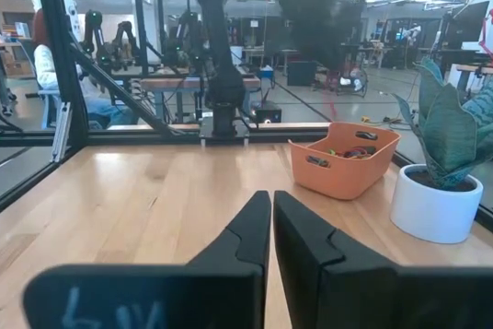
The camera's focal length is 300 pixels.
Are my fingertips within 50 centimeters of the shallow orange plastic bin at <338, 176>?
Yes
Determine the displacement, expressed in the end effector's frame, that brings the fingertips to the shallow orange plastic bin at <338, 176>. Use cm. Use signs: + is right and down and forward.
[14.4, 13.1, 33.8]
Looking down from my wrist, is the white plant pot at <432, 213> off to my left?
No
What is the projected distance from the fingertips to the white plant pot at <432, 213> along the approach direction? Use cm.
22.8
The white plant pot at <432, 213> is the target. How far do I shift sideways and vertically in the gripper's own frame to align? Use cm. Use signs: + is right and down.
[22.8, 13.3]
